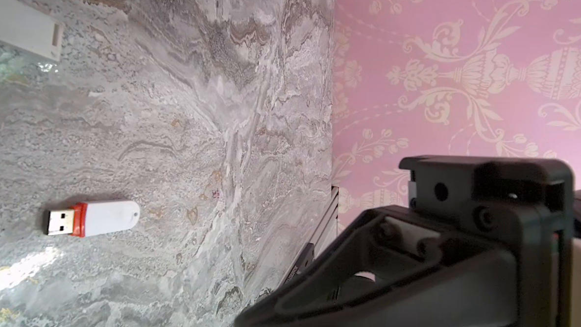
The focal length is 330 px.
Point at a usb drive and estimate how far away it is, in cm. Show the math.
Position in the image: (96, 217)
Edges: (48, 222), (138, 214)
Size in the image = √((138 − 48)² + (222 − 214)²) = 90 px
Real size ≈ 5.1 cm
Depth = focal length × real size / size in the image = 330 × 5.1 / 90 = 18.7 cm
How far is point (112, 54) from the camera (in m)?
0.192
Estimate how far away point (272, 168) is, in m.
0.421
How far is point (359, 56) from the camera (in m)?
0.679
